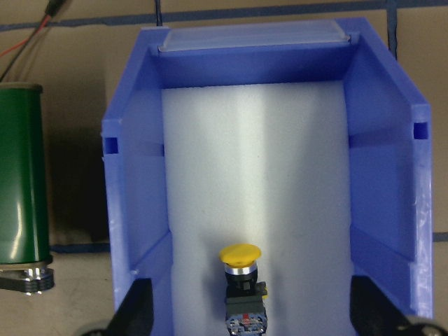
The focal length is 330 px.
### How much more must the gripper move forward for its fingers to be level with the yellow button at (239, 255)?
4.8 inches

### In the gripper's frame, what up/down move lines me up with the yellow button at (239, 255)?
down by 1.3 inches

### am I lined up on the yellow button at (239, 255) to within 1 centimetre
no

